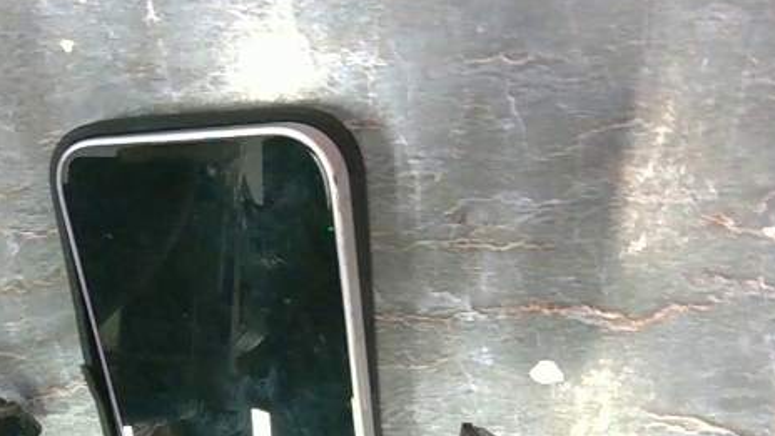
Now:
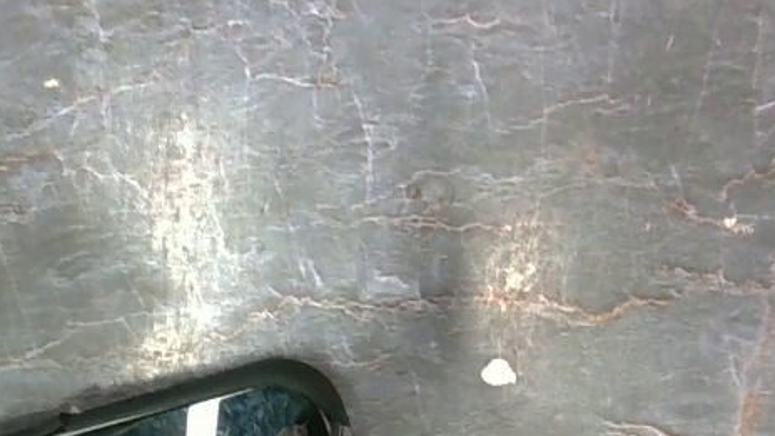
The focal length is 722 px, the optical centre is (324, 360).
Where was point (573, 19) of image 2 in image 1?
[605, 49]
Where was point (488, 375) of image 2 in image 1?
[537, 375]
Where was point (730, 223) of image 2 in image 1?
[770, 232]
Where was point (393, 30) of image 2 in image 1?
[432, 73]
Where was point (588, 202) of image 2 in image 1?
[626, 219]
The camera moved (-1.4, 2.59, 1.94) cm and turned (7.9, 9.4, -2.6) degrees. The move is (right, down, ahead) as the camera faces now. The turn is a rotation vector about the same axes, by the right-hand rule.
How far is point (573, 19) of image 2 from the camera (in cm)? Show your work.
Match in image 1: (605, 49)
Lens distortion: small
Corrected for the turn = (605, 49) rotated by (-7.9, -9.4, 2.6) degrees = (476, 182)
Shift in y = 182 - 19 = 163 px
Pixels from centre = 182 - 360 = -178 px
Depth = (focal length · move down - pixels from centre · move ahead) / shift = (722 · 2.59 - (-178) · 1.94) / 163 = (1869.98 - (-345.32)) / 163 = 2215.3 / 163 = 13.6 cm
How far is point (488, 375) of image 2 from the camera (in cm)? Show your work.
Match in image 1: (537, 375)
Lens distortion: small
Corrected for the turn = (537, 375) rotated by (-7.9, -9.4, 2.6) degrees = (412, 480)
Shift in y = 480 - 375 = 105 px
Pixels from centre = 480 - 360 = 120 px
Depth = (focal length · move down - pixels from centre · move ahead) / shift = (722 · 2.59 - 120 · 1.94) / 105 = (1869.98 - 232.8) / 105 = 1637.18 / 105 = 15.6 cm
